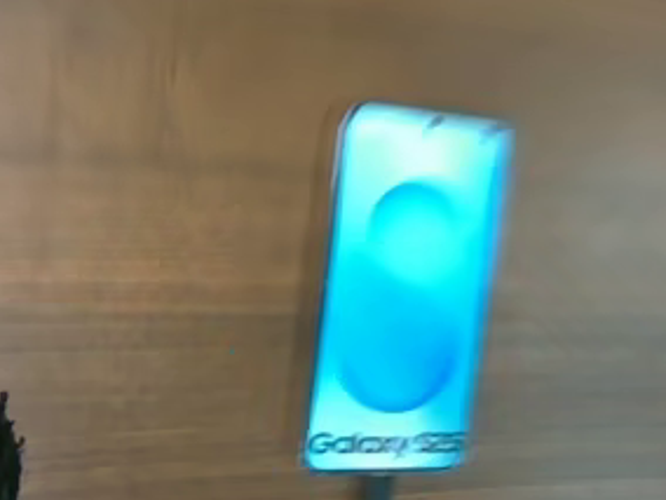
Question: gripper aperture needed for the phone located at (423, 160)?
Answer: 2.8 in

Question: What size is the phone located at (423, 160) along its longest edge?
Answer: 5.8 in

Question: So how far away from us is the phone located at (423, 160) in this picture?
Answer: 11.8 in

